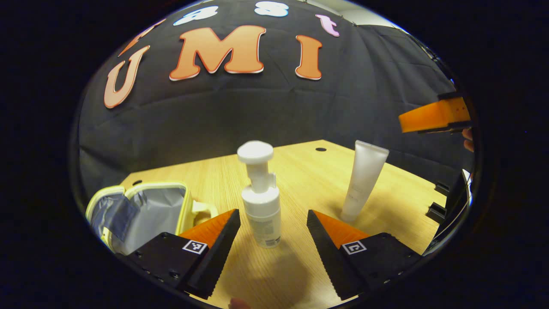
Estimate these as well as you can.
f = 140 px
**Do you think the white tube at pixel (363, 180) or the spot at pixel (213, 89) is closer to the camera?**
white tube at pixel (363, 180)

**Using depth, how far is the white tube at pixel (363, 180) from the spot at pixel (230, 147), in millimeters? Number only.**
550

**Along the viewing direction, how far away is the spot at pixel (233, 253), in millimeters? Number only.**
173

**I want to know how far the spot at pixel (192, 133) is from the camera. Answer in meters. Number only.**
0.510

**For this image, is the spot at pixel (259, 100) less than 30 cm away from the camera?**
Nope.

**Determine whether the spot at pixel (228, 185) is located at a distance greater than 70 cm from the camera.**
Nope.

